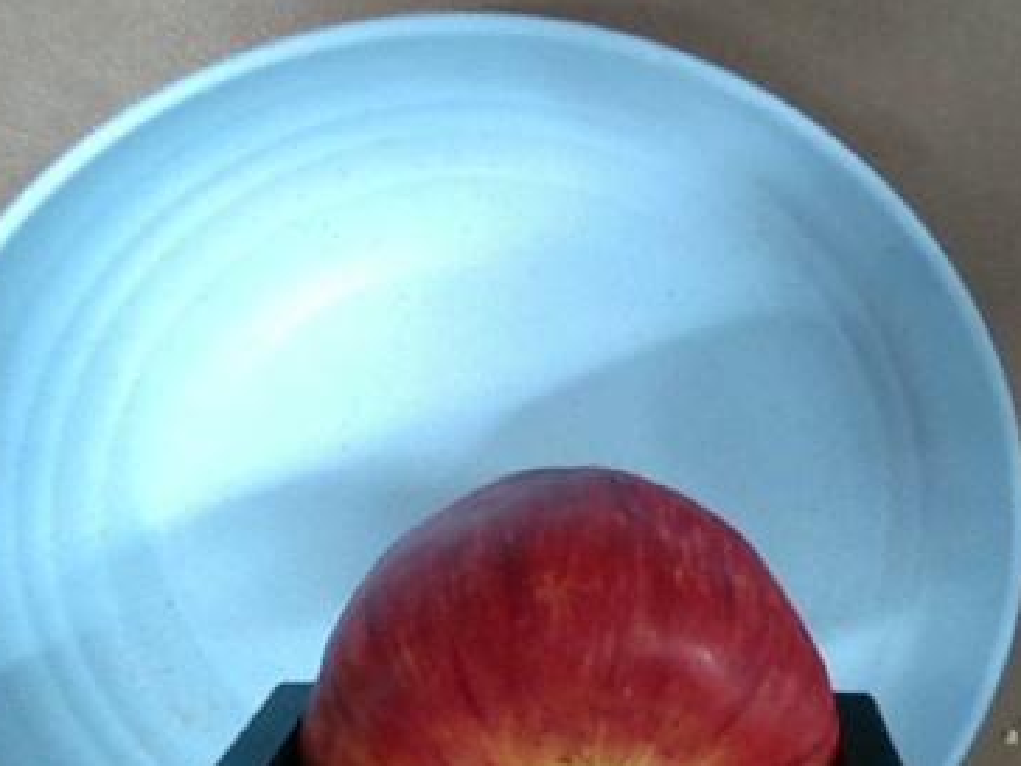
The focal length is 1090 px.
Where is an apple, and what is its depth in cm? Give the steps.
Location: (573, 730)
Edges: (304, 746), (837, 746)
Apparent size = 837 - 304 = 533 px
True size ≈ 6.3 cm
Depth = focal length * true size / apparent size = 1090 * 6.3 / 533 = 12.9 cm
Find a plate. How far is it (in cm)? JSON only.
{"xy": [388, 265], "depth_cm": 19.5}
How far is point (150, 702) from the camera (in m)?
0.21
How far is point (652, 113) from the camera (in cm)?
18.3
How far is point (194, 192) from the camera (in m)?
0.18
